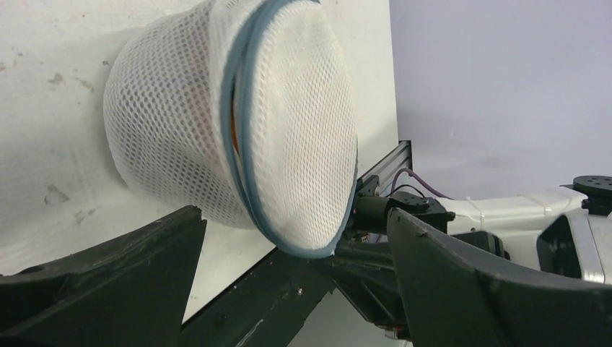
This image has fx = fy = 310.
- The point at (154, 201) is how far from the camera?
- From the lens, the point at (154, 201) is about 24.7 centimeters away.
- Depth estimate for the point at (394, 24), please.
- The camera sees the point at (394, 24) at a depth of 67.4 centimeters.
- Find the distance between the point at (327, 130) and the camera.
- Along the camera's viewing axis, the point at (327, 130) is 20.7 centimeters out.
